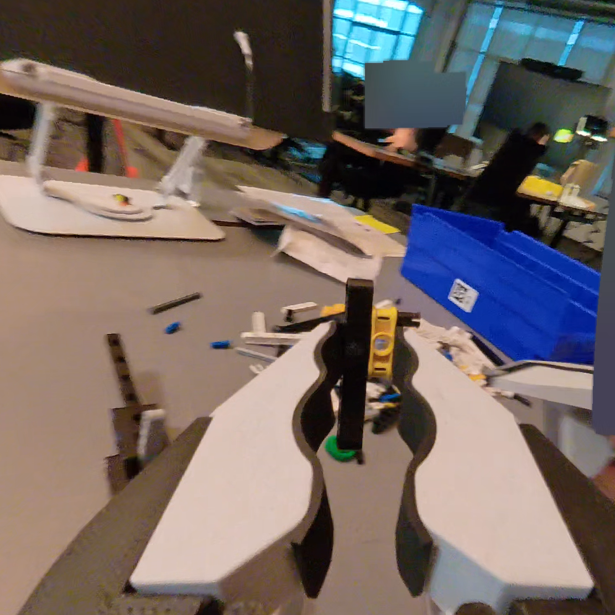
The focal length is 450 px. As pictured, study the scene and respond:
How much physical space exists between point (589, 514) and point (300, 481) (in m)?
0.050

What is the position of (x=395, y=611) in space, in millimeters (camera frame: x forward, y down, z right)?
(198, 153, 44)

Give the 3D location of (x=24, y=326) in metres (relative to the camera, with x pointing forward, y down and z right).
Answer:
(0.347, 0.019, -0.196)

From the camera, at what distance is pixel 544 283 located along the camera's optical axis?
469 millimetres

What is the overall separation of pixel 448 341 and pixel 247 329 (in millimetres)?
214

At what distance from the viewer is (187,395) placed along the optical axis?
0.318 meters

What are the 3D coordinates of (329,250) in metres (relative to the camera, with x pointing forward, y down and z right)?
(0.646, -0.074, 0.037)

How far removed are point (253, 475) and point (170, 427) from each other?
8.82 inches

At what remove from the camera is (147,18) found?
485 mm

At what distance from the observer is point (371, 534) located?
23.9 centimetres

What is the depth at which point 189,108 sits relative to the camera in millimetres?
496

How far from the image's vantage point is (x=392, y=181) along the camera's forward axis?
2.915m

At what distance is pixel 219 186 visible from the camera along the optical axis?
3.789 m

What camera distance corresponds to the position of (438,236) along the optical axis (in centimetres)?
61.4

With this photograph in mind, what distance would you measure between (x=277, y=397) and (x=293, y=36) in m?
0.580

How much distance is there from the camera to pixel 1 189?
21.86 inches
